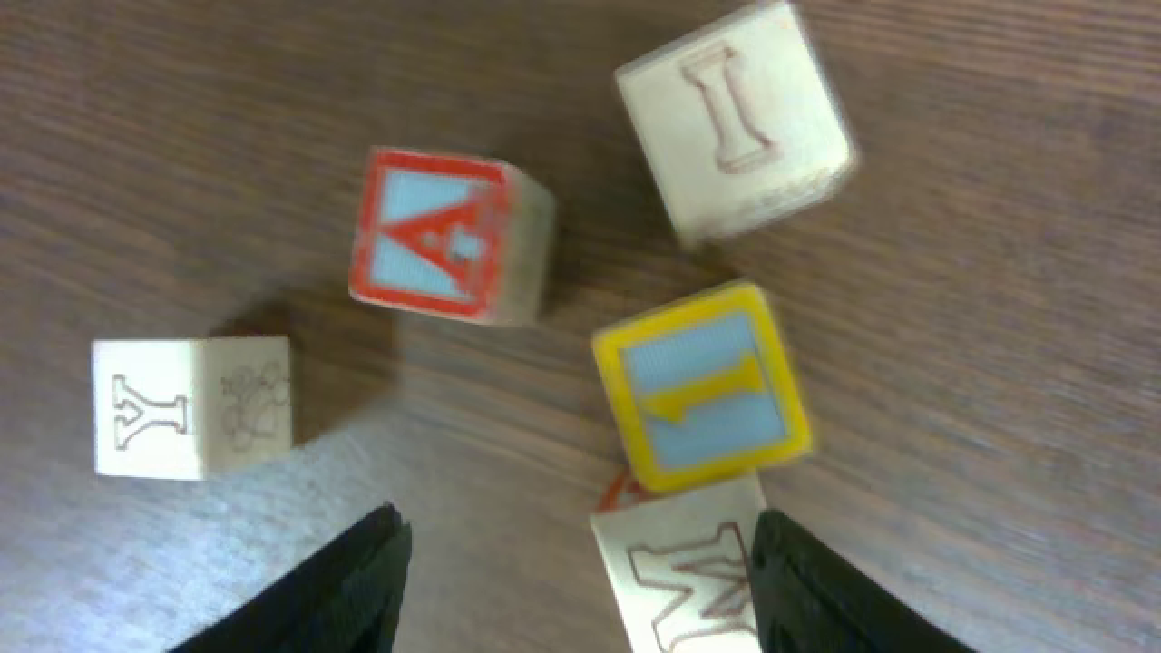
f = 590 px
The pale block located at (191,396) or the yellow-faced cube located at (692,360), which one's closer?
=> yellow-faced cube
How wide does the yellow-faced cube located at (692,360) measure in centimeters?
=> 3.0
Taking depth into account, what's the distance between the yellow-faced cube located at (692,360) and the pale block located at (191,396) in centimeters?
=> 10.6
